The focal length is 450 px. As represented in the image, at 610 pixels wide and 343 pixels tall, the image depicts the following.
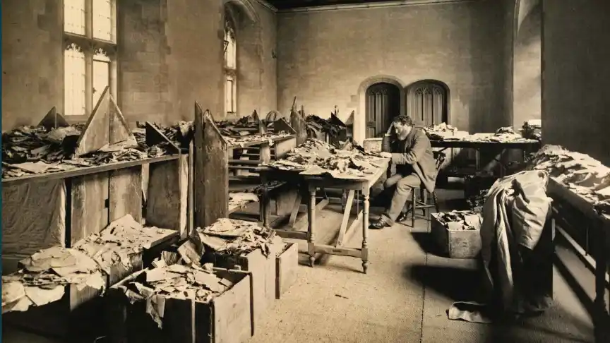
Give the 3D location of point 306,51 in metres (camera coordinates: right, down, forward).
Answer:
(0.05, -3.32, 12.38)

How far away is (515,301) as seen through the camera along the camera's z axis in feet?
10.2

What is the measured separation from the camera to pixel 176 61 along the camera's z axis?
7.70 meters

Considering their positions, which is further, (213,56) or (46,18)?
(213,56)

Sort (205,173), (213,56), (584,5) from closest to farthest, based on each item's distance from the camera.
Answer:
(205,173), (584,5), (213,56)

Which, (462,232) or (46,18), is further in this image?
(46,18)

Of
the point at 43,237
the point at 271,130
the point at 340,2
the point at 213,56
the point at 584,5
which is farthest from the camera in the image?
the point at 340,2

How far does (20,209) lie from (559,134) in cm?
590

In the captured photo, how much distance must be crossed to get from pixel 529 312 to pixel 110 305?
279 cm

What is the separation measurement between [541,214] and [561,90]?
3444 millimetres

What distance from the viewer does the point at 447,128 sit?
30.2 feet

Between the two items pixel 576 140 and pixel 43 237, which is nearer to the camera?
pixel 43 237

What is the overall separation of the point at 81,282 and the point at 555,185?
11.4 feet

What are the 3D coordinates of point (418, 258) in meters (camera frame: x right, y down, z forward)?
(1.14, 0.87, 4.48)

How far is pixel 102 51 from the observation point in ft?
22.3

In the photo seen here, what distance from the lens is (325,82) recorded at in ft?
40.3

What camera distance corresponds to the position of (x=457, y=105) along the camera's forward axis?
11234mm

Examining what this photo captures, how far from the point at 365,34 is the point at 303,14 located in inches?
73.2

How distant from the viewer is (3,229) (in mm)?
3074

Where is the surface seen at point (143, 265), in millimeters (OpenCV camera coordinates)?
(-1392, 813, 3854)

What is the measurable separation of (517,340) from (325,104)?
991cm

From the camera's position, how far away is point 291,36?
1252 cm

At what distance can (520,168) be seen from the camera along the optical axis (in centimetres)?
655
